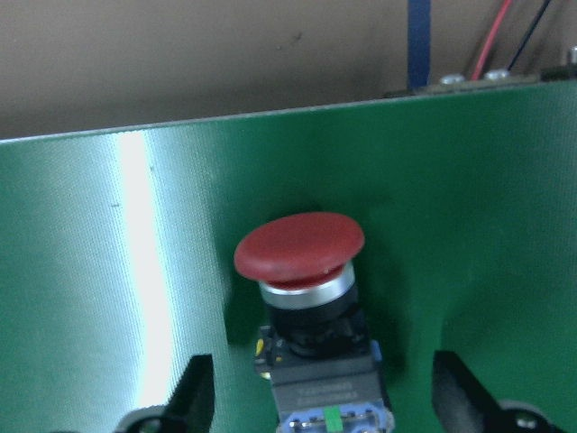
Could you estimate how far pixel (157, 105) is from the camera, in m? Format: JSON
Answer:
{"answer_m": 0.205}
From this vantage point, how far off is pixel (419, 48), in m? Format: JSON
Answer:
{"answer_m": 0.193}
depth from camera for pixel (390, 309)
Report lengths in m. Format: JSON
Answer:
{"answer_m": 0.151}
What is the depth value of pixel (543, 46), in m? Format: JSON
Answer:
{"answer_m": 0.190}
How far is pixel (157, 105) located from pixel (288, 343), in m? Format: JSON
Answer:
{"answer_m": 0.134}
